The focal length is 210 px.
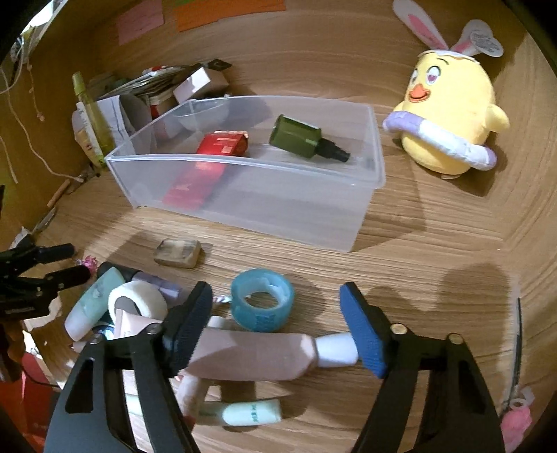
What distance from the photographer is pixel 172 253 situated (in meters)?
0.165

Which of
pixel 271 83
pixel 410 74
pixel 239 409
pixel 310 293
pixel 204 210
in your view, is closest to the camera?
pixel 239 409

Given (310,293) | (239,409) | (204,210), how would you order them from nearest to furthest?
(239,409)
(310,293)
(204,210)

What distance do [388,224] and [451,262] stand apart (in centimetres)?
7.3

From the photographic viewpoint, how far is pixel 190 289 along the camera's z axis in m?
0.154

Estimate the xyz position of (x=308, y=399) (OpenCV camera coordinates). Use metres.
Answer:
(0.020, 0.100, 0.098)

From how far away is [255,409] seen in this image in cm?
8.5

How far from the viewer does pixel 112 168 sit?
6.94 inches

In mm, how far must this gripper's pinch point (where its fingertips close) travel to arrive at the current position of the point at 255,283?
17

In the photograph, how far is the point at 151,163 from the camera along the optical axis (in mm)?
155

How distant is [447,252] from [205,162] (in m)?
0.218

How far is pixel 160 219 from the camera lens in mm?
209

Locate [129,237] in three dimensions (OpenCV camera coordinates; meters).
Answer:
(-0.158, 0.006, 0.196)

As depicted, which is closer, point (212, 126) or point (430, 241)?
point (430, 241)

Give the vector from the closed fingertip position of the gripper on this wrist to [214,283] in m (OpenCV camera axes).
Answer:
(-0.047, 0.003, 0.027)

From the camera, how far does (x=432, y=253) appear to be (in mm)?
154

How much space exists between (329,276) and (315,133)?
15.7 cm

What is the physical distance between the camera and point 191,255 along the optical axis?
6.47 inches

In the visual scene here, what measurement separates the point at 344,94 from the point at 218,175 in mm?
291

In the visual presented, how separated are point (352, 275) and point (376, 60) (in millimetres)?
330

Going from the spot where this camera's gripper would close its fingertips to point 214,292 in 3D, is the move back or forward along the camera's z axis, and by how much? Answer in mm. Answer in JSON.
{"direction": "forward", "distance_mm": 23}

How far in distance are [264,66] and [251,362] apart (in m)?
0.401

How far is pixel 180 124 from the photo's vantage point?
0.257 m

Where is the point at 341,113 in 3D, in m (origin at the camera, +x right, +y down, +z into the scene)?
(0.079, -0.139, 0.217)

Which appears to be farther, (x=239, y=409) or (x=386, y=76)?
(x=386, y=76)

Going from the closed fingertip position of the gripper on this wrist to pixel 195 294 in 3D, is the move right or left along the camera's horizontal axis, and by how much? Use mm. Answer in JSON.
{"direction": "left", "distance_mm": 38}
